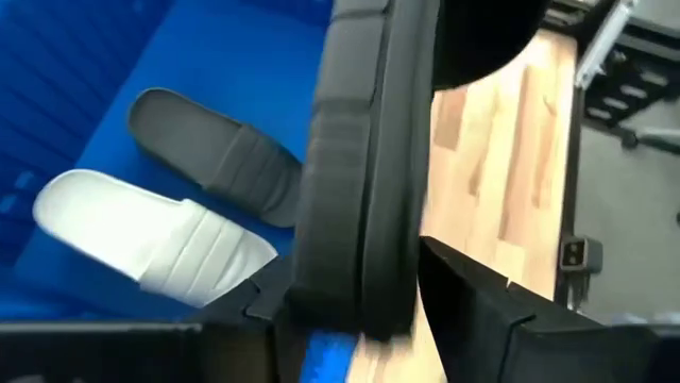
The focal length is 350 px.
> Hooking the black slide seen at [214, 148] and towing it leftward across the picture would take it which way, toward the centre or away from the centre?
away from the centre
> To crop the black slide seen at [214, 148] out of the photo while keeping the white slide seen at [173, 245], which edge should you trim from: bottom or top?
top
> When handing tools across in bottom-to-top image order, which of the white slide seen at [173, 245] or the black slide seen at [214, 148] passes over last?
the black slide
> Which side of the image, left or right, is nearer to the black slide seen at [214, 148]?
left
